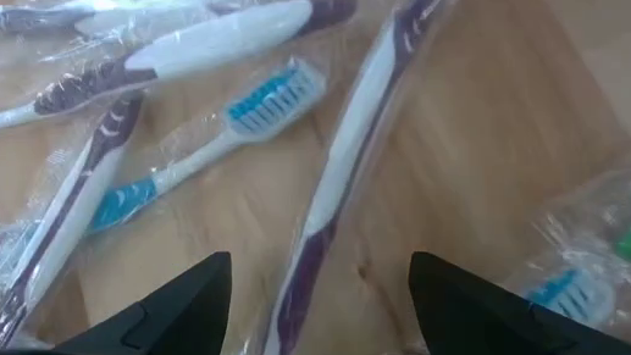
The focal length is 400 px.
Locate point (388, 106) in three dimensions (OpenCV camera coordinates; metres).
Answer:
(0.021, -0.021, 0.119)

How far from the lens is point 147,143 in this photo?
5.37 inches

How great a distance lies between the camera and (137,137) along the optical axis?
0.138 metres

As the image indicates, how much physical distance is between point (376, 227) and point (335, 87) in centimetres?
4.5

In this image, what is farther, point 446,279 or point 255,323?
point 255,323

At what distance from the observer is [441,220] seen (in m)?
0.114

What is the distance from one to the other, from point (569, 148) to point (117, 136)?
0.137 metres

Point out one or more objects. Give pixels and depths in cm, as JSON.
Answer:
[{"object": "purple-and-white toothbrush", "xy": [353, 165], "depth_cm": 11.4}]

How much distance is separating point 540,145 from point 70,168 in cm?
15.2

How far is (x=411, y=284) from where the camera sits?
107 mm

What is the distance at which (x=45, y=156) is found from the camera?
0.482ft

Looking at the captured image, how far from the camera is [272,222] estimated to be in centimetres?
12.4

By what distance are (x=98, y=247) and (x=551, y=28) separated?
6.30 inches

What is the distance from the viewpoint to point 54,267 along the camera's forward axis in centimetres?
12.1

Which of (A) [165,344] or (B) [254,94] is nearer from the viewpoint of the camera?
(A) [165,344]

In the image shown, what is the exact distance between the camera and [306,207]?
0.122 meters

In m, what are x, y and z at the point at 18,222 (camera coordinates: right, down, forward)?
(-0.105, 0.016, 0.132)
